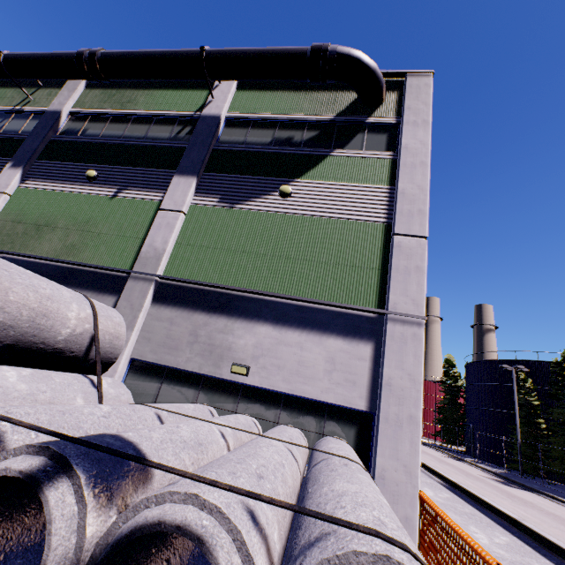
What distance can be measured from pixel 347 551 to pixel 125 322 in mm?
8666

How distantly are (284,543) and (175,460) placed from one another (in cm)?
126

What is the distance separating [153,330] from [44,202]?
7769 millimetres

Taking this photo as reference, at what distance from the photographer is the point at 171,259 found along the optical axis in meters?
9.45

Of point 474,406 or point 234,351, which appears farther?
point 474,406

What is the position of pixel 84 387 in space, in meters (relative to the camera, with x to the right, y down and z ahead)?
(-3.99, 2.13, 5.69)

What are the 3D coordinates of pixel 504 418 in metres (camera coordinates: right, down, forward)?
(26.57, 16.22, 33.81)

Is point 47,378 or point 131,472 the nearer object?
point 131,472

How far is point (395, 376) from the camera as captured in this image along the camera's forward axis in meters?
7.00

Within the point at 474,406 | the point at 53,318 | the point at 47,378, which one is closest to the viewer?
the point at 47,378

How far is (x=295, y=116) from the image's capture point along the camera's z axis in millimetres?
11312

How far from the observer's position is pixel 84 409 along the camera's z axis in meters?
3.37

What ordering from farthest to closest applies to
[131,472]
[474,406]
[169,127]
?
[474,406] > [169,127] > [131,472]

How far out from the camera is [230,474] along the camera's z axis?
2.19m

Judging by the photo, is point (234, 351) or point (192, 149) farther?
point (192, 149)

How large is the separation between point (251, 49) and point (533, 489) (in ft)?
101

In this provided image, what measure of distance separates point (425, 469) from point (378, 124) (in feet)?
68.4

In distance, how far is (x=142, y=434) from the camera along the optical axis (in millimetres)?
2789

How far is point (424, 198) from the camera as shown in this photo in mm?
8852

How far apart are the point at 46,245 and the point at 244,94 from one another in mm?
9980

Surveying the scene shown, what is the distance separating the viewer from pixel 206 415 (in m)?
6.29

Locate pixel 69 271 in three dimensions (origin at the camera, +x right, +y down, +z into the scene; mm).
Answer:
(-7399, -383, 9805)

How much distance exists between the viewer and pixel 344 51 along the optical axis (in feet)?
32.2
